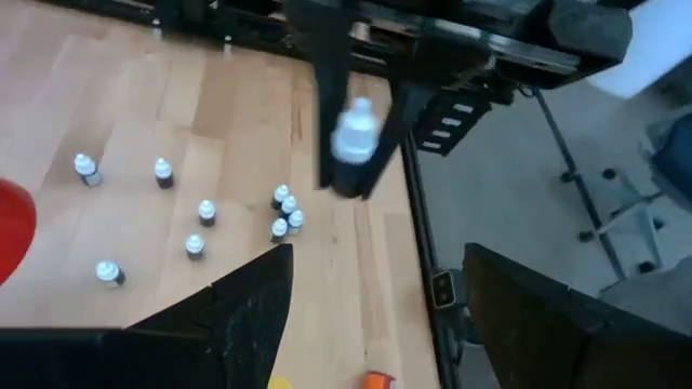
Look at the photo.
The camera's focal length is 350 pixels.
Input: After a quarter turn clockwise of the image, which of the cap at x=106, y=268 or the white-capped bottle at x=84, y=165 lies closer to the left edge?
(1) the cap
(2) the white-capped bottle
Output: 1
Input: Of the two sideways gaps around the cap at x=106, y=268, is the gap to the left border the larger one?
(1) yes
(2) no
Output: 2
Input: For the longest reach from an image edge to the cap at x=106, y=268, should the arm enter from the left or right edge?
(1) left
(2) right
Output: 2
